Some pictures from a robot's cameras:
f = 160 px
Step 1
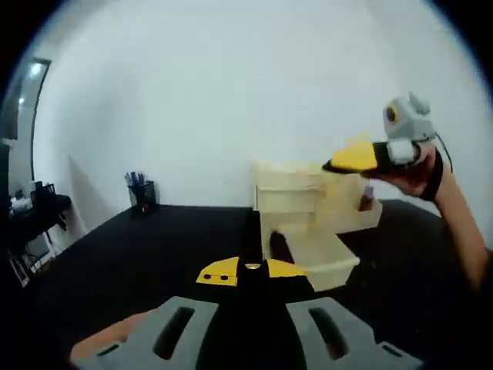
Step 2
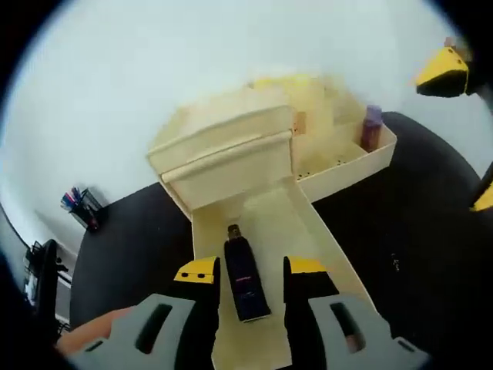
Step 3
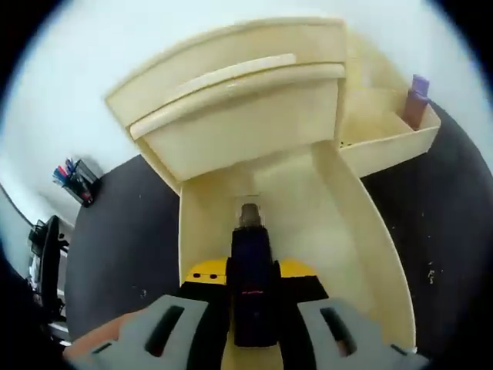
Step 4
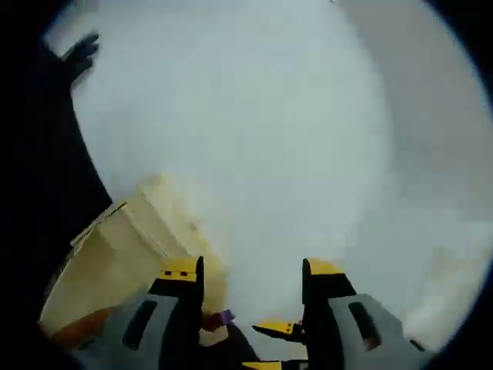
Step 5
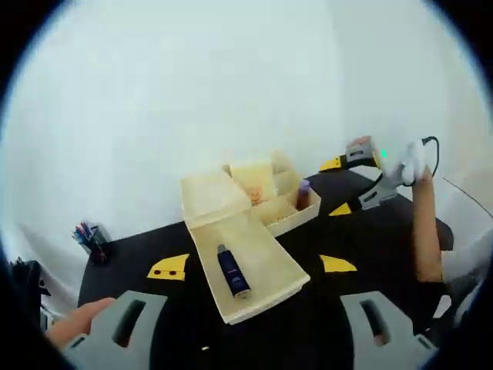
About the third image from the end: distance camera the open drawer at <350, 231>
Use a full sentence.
The open drawer at <350, 231> sits 0.112 m from the camera.
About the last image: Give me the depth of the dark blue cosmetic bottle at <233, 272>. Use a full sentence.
The photo places the dark blue cosmetic bottle at <233, 272> at a depth of 0.234 m.
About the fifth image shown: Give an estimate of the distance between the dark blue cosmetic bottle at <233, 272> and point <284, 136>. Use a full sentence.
Taking depth into account, the dark blue cosmetic bottle at <233, 272> and point <284, 136> are 0.463 m apart.
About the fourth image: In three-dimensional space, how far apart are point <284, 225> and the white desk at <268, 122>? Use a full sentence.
The segment joining point <284, 225> and the white desk at <268, 122> has a length of 0.319 m.
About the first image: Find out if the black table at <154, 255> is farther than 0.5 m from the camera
no
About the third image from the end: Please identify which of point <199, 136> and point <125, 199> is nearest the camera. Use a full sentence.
Measured from the camera, the closer of point <199, 136> and point <125, 199> is point <199, 136>.
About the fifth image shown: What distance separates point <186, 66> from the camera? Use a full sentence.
Point <186, 66> sits 0.327 m from the camera.
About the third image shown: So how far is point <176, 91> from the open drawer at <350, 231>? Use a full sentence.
The distance from point <176, 91> to the open drawer at <350, 231> is 0.153 m.
